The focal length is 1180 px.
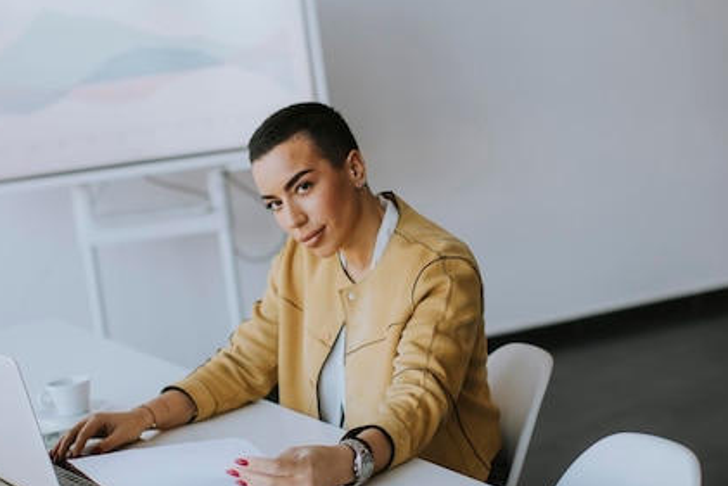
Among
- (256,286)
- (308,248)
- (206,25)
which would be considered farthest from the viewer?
(256,286)

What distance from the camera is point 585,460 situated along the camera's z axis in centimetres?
170

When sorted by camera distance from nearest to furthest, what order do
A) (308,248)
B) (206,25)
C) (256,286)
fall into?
1. (308,248)
2. (206,25)
3. (256,286)

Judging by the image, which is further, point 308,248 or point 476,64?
point 476,64

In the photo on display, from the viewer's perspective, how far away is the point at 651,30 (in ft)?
17.3

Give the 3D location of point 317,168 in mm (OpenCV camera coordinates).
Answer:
(-79, -126, 2000)

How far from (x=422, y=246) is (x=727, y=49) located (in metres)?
3.90

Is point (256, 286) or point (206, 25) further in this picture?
point (256, 286)

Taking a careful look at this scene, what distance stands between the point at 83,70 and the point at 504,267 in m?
2.09

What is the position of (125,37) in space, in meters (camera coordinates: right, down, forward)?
(-0.80, -0.69, 3.95)

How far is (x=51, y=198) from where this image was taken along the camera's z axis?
458cm

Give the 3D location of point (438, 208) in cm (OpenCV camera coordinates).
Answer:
(31, -15, 503)

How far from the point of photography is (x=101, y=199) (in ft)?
15.1

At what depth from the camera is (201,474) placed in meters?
1.64

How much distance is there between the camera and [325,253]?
203 centimetres

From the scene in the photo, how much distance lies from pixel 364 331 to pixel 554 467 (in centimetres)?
173

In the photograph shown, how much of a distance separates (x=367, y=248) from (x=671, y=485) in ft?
2.35

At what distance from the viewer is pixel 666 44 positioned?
531cm

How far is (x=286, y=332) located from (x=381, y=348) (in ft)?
0.95

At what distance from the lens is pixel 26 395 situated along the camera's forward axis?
160cm

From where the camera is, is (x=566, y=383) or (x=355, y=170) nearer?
(x=355, y=170)

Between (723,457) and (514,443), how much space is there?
1.69 metres

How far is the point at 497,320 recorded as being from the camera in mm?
5173
